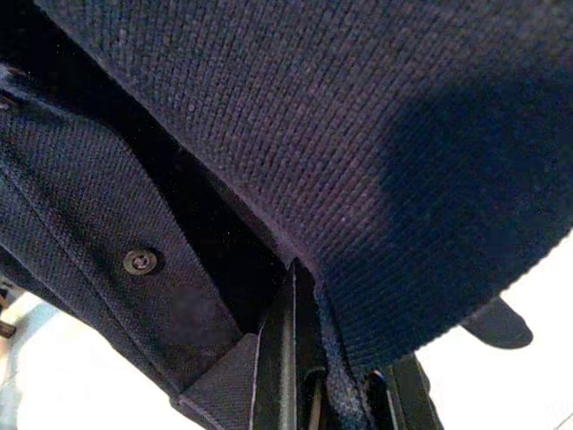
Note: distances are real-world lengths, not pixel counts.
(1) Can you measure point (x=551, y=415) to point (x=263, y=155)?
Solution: 27.3 inches.
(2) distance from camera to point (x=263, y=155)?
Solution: 2.5 inches.
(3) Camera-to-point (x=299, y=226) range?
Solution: 2.7 inches.
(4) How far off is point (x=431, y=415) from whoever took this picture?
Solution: 2.5 inches.
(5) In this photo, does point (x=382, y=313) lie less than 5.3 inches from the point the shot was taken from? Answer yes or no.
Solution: Yes.
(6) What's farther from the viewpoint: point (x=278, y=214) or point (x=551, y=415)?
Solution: Point (x=551, y=415).
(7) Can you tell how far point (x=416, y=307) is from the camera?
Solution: 2.4 inches.
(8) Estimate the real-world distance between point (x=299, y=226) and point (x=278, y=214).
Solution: 0.2 inches.
